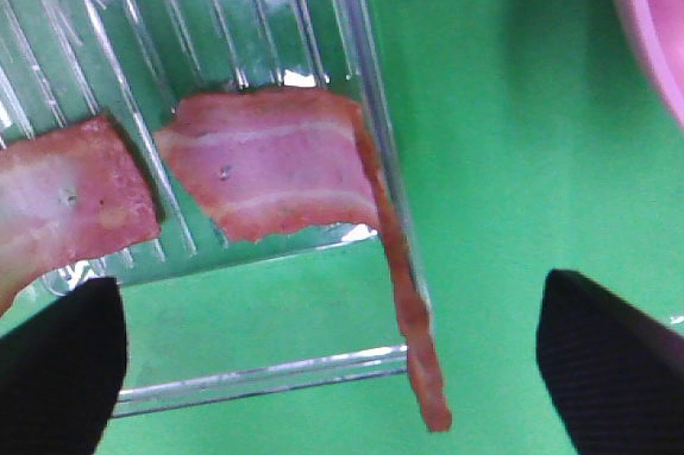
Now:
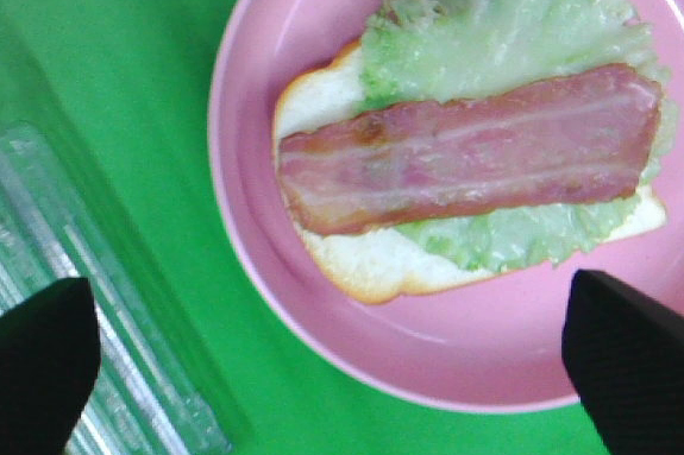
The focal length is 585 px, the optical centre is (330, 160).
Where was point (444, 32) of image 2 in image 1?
out of view
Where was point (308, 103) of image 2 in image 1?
out of view
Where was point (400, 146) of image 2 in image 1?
out of view
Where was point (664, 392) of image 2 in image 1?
on the gripper
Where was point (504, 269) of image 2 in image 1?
out of view
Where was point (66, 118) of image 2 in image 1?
out of view
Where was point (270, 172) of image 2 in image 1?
out of view
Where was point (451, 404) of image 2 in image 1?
out of view
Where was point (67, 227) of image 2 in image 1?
out of view
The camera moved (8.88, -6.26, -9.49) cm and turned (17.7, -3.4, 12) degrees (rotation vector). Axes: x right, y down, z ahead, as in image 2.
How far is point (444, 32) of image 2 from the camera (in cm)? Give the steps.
In image 1: out of view, so can't triangulate
Depth by eye ≈ 21.0 cm
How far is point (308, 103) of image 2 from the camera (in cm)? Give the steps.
In image 1: out of view, so can't triangulate
Depth by eye ≈ 21.7 cm
